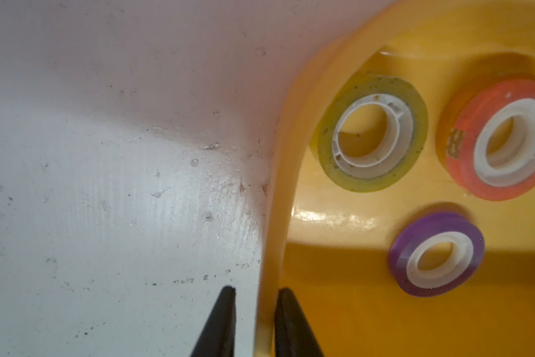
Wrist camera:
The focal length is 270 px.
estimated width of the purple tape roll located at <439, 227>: 5.4 centimetres.
